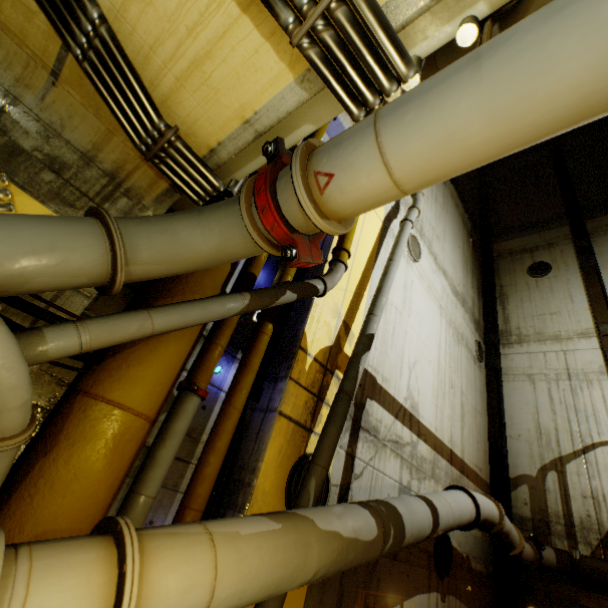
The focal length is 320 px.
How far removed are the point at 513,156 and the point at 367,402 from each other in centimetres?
1936

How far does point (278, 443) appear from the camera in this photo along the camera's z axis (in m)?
3.97

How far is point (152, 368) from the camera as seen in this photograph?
108 inches

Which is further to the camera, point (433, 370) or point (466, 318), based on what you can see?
point (466, 318)

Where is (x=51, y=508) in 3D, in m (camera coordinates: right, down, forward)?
(-1.64, 1.33, 2.13)

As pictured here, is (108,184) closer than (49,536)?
No

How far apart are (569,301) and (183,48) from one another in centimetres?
1448

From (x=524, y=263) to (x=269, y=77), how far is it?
15.3 m

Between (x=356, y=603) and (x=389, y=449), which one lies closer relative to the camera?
(x=356, y=603)

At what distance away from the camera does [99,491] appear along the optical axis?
2345mm

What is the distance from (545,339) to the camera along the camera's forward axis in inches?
455

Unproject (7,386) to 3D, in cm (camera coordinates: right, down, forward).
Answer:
(-158, 44, 174)

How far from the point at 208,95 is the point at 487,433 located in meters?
12.3

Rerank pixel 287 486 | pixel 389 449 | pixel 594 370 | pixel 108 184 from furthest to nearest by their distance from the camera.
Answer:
pixel 594 370, pixel 389 449, pixel 287 486, pixel 108 184

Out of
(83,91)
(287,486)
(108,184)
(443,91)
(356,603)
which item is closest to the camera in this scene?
(443,91)

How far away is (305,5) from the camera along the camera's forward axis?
5.05ft

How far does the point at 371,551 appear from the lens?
3036 millimetres

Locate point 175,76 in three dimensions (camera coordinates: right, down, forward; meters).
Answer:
(-0.87, -1.54, 2.15)

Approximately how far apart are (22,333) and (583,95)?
3164 mm

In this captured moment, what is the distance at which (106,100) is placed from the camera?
7.58 ft

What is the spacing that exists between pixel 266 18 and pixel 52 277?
6.48 ft

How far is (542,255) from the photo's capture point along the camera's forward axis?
13.5 meters

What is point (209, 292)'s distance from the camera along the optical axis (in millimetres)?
3308
